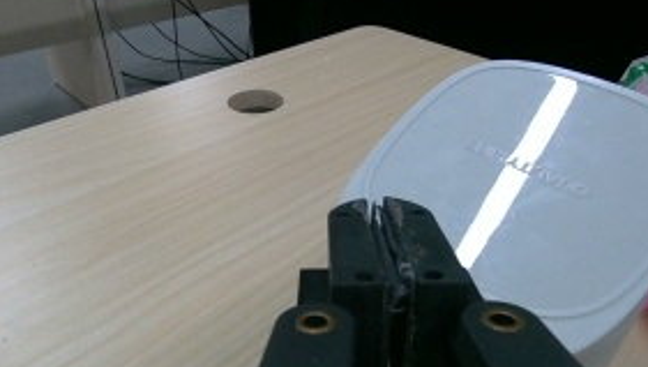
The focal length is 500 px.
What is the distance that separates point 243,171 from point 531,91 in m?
0.232

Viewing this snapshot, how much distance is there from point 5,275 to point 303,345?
0.262 m

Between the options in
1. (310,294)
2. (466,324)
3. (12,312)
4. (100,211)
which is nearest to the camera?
(466,324)

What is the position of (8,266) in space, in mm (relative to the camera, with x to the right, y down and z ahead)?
(-172, 45, 274)

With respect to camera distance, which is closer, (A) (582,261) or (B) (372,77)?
(A) (582,261)

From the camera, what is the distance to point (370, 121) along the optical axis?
426 millimetres

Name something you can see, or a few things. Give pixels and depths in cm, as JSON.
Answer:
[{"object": "lid", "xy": [540, 183], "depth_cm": 13.2}]

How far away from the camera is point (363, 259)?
0.288ft

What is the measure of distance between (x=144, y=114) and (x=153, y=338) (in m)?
0.244

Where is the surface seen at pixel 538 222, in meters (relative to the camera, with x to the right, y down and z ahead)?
(0.053, 0.010, 0.121)

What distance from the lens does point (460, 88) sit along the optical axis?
0.168m

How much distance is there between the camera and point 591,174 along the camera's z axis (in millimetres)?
129

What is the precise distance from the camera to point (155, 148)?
0.380 metres

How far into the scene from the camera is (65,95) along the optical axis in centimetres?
192.5

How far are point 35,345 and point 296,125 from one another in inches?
9.74

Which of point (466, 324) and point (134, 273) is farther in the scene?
point (134, 273)

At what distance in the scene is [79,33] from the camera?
152.3 centimetres

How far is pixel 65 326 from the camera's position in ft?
0.786
